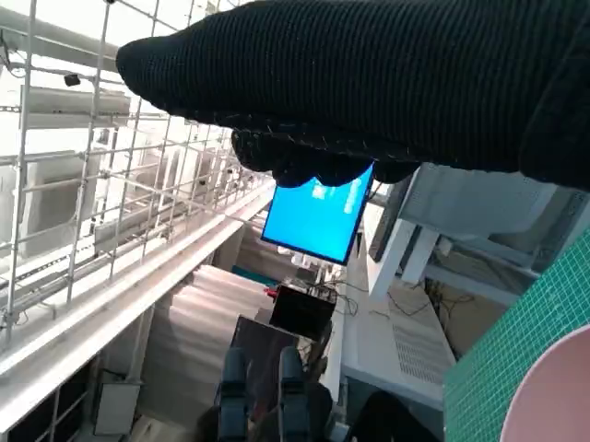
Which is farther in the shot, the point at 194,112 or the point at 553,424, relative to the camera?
the point at 553,424

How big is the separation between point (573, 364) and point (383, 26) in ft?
0.856

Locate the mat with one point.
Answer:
(515, 350)

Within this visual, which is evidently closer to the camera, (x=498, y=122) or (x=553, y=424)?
(x=498, y=122)

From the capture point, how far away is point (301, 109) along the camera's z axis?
0.223 feet

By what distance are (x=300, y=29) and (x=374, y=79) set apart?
1.6 centimetres

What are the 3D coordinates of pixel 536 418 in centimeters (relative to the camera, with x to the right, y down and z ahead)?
(16.0, 13.1, 24.4)

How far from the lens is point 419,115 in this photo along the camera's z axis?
6.1cm

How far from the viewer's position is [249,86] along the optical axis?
7.0cm

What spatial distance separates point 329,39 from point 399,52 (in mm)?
12

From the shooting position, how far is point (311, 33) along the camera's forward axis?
0.210 ft

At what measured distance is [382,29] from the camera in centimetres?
6.1

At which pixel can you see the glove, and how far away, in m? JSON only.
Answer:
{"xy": [370, 84], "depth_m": 0.062}

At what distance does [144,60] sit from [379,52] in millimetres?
48

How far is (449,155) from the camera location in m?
0.063

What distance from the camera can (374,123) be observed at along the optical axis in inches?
2.56

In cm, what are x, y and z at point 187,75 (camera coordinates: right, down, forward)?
(-2.1, -2.9, 7.3)

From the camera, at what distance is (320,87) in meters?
0.065
